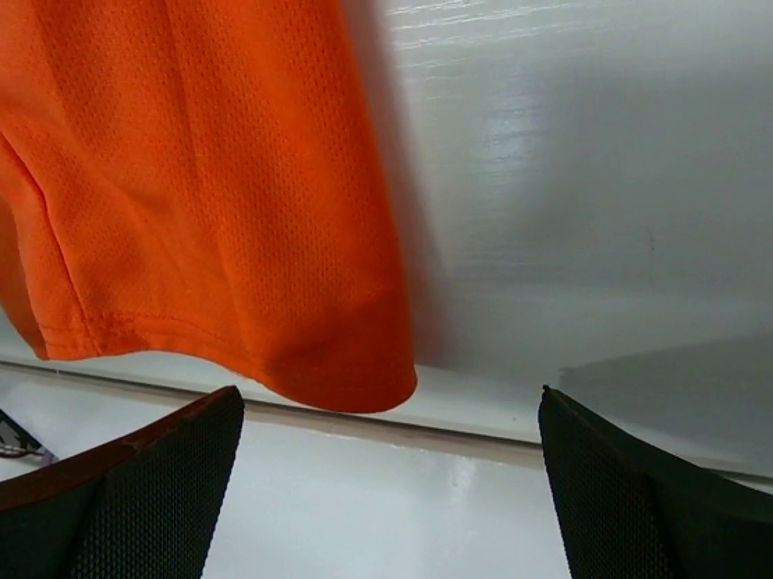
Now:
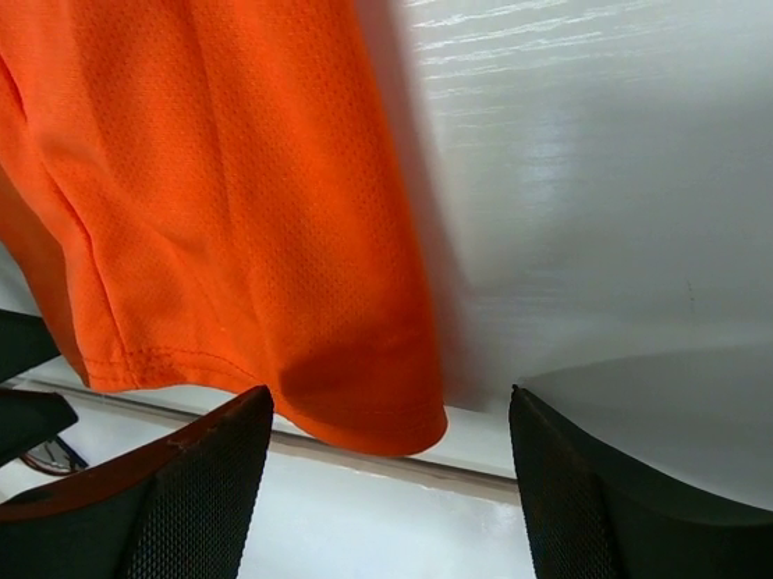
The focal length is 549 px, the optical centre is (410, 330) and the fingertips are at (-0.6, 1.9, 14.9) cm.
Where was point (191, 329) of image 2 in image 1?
[155, 292]
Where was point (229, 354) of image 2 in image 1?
[195, 317]
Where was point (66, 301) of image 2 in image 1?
[17, 266]
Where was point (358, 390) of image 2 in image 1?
[329, 348]
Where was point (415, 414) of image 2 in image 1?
[385, 371]
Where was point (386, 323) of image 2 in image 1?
[357, 279]
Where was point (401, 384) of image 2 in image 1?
[372, 341]
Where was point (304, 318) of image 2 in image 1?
[274, 275]
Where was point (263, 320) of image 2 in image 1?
[233, 279]
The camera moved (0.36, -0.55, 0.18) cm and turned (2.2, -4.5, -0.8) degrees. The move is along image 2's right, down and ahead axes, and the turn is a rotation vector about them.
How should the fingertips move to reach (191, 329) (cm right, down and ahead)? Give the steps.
In image 1: (155, 292)
Lens distortion: small
Corrected for the turn = (155, 292) rotated by (-2.2, 4.5, 0.8) degrees = (207, 311)
Disparity in y = 311 − 329 = -18 px
Pixels from centre = 311 − 330 = -19 px
Depth = (focal length × move down − pixels from centre × move ahead) ÷ disparity = (549 × (-0.55) − (-19) × 0.18) ÷ (-18) = (-301.95 − (-3.42)) ÷ (-18) = -298.53 ÷ (-18) = 16.6 cm
Right of the camera = (x − centre x) × depth ÷ focal length = (191 − 410) × 16.6 ÷ 549 = -6.6 cm
Down from the camera = (y − centre y) × depth ÷ focal length = (329 − 330) × 16.6 ÷ 549 = 0.0 cm
From the fingertips = (right, down, depth) − fingertips = (-6.6, 0.0, 16.6) − (-0.6, 1.9, 14.9) = (-6.0, -1.9, 1.7) cm
If I closed now, would that point be between the fingertips? no
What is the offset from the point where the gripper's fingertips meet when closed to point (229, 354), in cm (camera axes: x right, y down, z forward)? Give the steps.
In image 1: (195, 317)
Lens distortion: small
Corrected for the turn = (195, 317) rotated by (-2.2, 4.5, 0.8) degrees = (243, 336)
Disparity in y = 336 − 354 = -18 px
Pixels from centre = 336 − 330 = 6 px
Depth = (focal length × move down − pixels from centre × move ahead) ÷ disparity = (549 × (-0.55) − 6 × 0.18) ÷ (-18) = (-301.95 − 1.08) ÷ (-18) = -303.03 ÷ (-18) = 16.8 cm
Right of the camera = (x − centre x) × depth ÷ focal length = (229 − 410) × 16.8 ÷ 549 = -5.5 cm
Down from the camera = (y − centre y) × depth ÷ focal length = (354 − 330) × 16.8 ÷ 549 = 0.7 cm
From the fingertips = (right, down, depth) − fingertips = (-5.5, 0.7, 16.8) − (-0.6, 1.9, 14.9) = (-4.9, -1.2, 1.9) cm
If I closed now, would that point be between the fingertips? no
